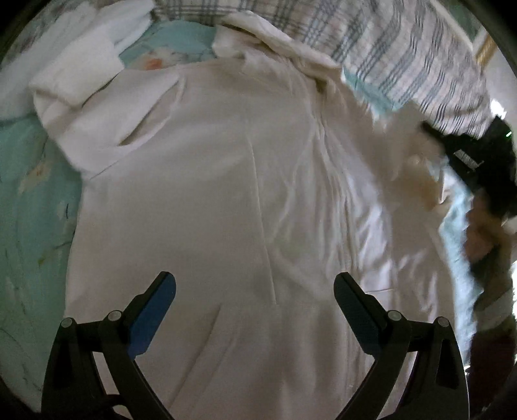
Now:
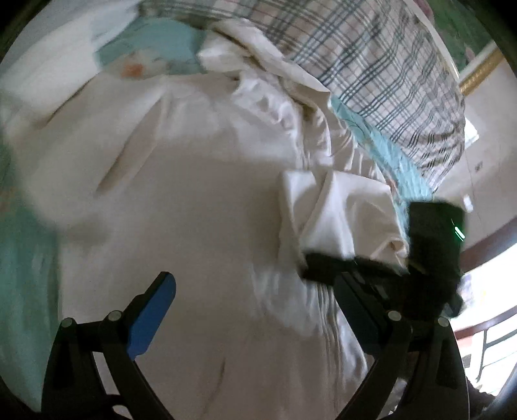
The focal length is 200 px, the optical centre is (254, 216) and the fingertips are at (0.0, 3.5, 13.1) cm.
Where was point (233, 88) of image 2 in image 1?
[240, 66]
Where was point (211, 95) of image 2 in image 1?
[222, 76]
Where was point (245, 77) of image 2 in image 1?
[249, 54]
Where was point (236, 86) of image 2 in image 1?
[243, 63]
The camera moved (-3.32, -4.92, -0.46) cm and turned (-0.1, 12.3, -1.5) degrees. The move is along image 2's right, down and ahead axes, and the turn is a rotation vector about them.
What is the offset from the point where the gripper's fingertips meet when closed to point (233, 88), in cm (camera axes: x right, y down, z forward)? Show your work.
In image 1: (240, 66)
Lens distortion: significant, but it mostly cancels in the depth
Without the rotation = (240, 66) rotated by (0.1, -12.3, 1.5) degrees = (200, 59)
Shift in x = 200 - 233 = -33 px
Pixels from centre = 200 - 254 = -54 px
Depth = (focal length · move right - pixels from centre · move ahead) / shift = (200 · (-3.32) - (-54) · (-0.46)) / (-33) = (-664 - 24.84) / (-33) = -688.84 / (-33) = 20.9 cm
Right of the camera ≈ -2.6 cm
Down from the camera ≈ -15.8 cm
From the fingertips = (right, down, depth) - fingertips = (-2.6, -15.8, 20.9) - (0.0, 3.5, 13.1) = (-2.6, -19.3, 7.8) cm
Would the fingertips close on that exact spot? no
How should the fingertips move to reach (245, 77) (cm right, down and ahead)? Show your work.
In image 1: (249, 54)
Lens distortion: significant, but it mostly cancels in the depth
Without the rotation = (249, 54) rotated by (0.1, -12.3, 1.5) degrees = (210, 48)
Shift in x = 210 - 245 = -35 px
Pixels from centre = 210 - 254 = -44 px
Depth = (focal length · move right - pixels from centre · move ahead) / shift = (200 · (-3.32) - (-44) · (-0.46)) / (-35) = (-664 - 20.24) / (-35) = -684.24 / (-35) = 19.5 cm
Right of the camera ≈ -1.2 cm
Down from the camera ≈ -16.5 cm
From the fingertips = (right, down, depth) - fingertips = (-1.2, -16.5, 19.5) - (0.0, 3.5, 13.1) = (-1.2, -20.0, 6.4) cm
Would the fingertips close on that exact spot? no
